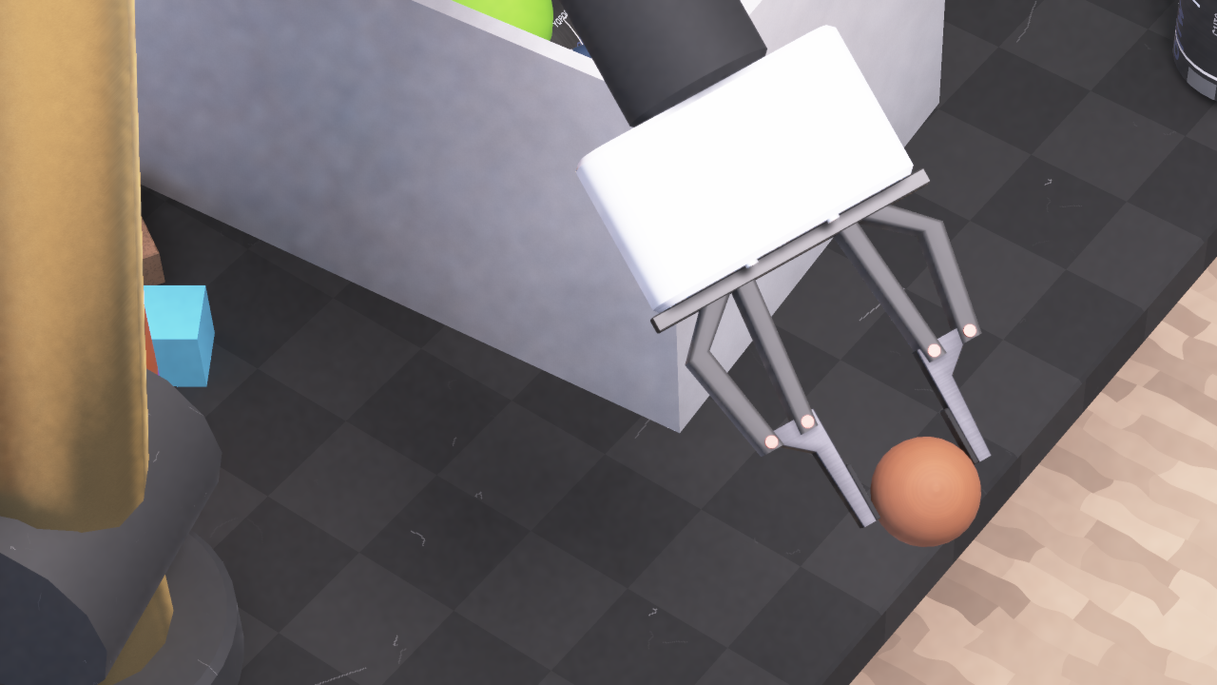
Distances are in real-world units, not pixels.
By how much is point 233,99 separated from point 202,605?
26.6cm

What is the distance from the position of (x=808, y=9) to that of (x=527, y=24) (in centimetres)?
14.1

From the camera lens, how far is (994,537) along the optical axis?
102.21 inches

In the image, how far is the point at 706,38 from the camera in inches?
45.83

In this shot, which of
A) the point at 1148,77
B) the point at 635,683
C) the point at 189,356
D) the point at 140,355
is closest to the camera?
the point at 140,355

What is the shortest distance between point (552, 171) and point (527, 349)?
0.455 feet

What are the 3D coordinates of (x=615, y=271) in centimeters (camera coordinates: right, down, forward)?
(0.3, -3.3, 151.5)

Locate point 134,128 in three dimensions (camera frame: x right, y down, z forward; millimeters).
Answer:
(-176, -79, 1217)

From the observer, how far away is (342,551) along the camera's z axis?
5.043 ft

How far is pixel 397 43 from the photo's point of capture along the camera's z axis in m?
1.489

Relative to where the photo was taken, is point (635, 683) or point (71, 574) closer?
point (71, 574)

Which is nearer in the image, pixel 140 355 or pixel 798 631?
pixel 140 355

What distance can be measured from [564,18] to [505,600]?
12.35 inches

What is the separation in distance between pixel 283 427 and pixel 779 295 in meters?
0.252

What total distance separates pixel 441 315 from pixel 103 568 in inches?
12.13

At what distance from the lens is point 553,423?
158.3cm

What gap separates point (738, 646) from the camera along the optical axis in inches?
58.78

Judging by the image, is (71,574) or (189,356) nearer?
(71,574)

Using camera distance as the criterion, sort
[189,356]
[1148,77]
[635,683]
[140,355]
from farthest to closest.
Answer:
[1148,77]
[189,356]
[635,683]
[140,355]

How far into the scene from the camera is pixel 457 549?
1.535 m

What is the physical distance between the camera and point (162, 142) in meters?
1.660

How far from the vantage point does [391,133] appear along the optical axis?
154.1cm

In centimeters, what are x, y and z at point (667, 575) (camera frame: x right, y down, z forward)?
(2.8, 10.8, 152.1)
